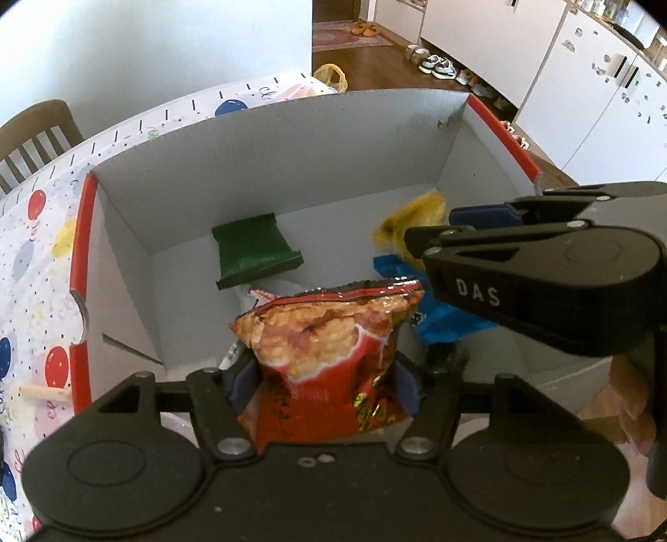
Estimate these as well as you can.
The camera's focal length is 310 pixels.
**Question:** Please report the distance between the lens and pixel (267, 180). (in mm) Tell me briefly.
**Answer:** In camera coordinates, pixel (267, 180) has a depth of 217mm.

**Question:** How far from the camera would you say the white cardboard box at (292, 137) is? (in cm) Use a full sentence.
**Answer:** Measured from the camera, the white cardboard box at (292, 137) is 19.0cm away.

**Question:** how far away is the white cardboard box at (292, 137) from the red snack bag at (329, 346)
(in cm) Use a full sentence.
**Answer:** The estimated distance from the white cardboard box at (292, 137) to the red snack bag at (329, 346) is 14.1cm.

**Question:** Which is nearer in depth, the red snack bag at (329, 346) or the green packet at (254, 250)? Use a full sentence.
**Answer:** For the red snack bag at (329, 346) versus the green packet at (254, 250), closer to the camera is the red snack bag.

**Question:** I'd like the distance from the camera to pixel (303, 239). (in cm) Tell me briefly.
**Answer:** Measured from the camera, pixel (303, 239) is 24.6cm away.

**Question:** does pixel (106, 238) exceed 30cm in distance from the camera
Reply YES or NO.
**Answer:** NO

